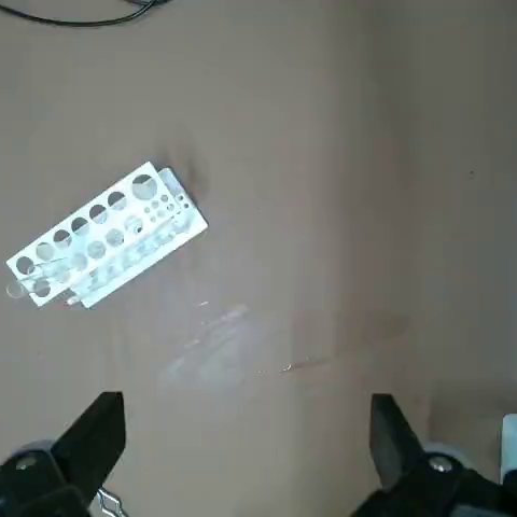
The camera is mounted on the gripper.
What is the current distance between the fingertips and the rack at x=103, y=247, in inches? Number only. 16.0
